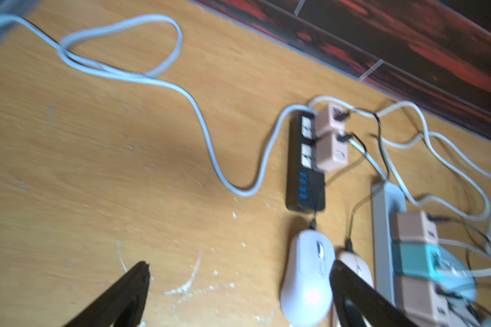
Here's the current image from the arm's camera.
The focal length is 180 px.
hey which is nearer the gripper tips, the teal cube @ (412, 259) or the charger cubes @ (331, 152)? charger cubes
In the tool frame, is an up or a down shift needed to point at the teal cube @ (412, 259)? down
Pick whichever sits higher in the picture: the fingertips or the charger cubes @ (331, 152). the charger cubes @ (331, 152)
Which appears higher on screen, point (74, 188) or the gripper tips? point (74, 188)
